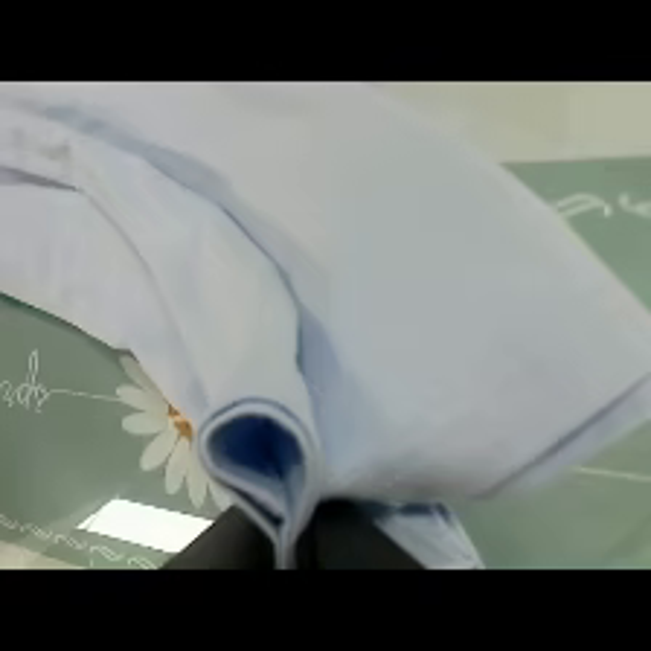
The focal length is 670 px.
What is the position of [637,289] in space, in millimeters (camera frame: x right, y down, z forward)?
(143, -29, 269)

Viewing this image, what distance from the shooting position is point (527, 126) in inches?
10.79

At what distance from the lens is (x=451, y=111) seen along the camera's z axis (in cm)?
28.8

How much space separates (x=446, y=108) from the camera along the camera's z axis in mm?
288

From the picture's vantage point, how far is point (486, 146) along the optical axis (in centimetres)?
28.5

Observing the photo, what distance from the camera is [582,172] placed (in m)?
0.269

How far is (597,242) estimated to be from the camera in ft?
0.895

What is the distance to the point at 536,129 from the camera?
0.895 ft

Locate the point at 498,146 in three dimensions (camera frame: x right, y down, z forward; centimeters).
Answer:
(9.1, -9.1, 28.2)

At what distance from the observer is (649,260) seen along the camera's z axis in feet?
0.869

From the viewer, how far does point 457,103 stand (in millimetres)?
285

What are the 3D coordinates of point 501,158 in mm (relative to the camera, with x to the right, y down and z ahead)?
(93, -86, 283)

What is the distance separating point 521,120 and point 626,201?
0.053 metres
